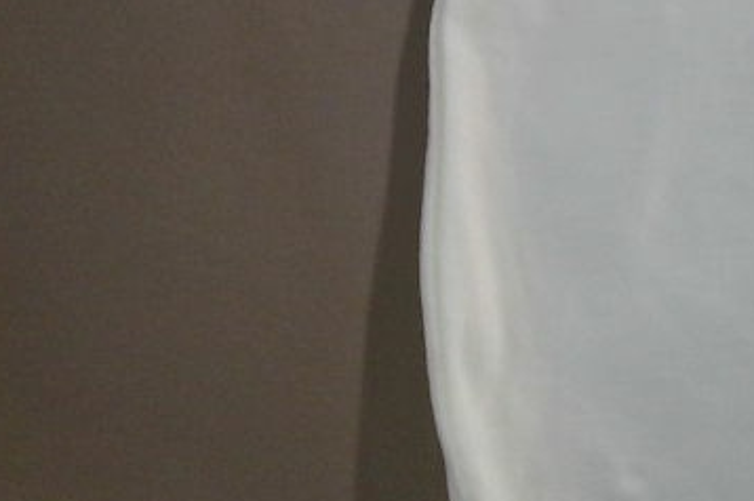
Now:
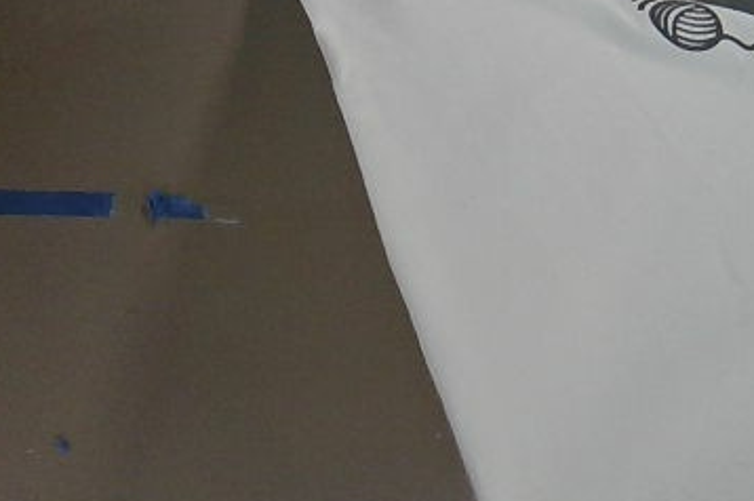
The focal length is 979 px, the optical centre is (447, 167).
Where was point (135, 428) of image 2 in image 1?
out of view
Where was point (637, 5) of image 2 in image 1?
out of view
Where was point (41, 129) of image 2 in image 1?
out of view
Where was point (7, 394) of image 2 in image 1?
out of view
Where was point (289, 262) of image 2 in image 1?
out of view
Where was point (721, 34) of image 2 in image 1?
out of view
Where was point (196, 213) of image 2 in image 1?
out of view
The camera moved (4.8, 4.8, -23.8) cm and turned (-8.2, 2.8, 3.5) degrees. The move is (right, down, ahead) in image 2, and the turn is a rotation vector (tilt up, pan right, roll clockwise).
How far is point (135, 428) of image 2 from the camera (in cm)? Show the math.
In image 1: out of view, so can't triangulate
Depth ~ 40.8 cm
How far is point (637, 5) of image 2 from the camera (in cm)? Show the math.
In image 1: out of view, so can't triangulate
Depth ~ 41.5 cm
